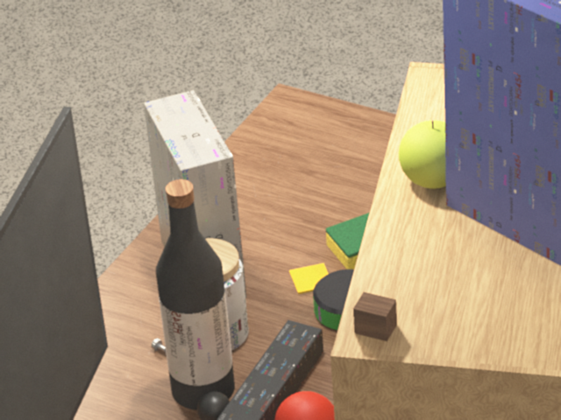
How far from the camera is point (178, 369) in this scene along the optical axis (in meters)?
2.389

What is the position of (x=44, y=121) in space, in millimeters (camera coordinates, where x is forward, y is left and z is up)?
(4273, 489, 184)

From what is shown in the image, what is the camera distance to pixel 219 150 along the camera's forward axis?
2.446 metres

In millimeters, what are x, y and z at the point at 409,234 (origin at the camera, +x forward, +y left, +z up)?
(2141, -134, -26)

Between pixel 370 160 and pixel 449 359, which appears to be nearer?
pixel 449 359

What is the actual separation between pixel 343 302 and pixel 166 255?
0.288m

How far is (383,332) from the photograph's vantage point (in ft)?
6.589

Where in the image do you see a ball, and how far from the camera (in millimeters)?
(211, 405), 2372 millimeters

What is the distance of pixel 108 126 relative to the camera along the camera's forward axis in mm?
4244

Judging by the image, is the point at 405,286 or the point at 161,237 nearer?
the point at 405,286

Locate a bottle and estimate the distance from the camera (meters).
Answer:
(193, 305), 2.319 meters

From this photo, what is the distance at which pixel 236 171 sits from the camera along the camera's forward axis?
2780 mm

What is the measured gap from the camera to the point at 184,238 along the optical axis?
2287mm

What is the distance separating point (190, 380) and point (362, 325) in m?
0.428

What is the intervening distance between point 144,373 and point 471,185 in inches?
21.58

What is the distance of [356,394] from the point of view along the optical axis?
2027mm

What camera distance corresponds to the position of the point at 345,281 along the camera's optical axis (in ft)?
8.307

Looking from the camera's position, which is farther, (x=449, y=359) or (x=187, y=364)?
(x=187, y=364)

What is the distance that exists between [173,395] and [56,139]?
475 millimetres
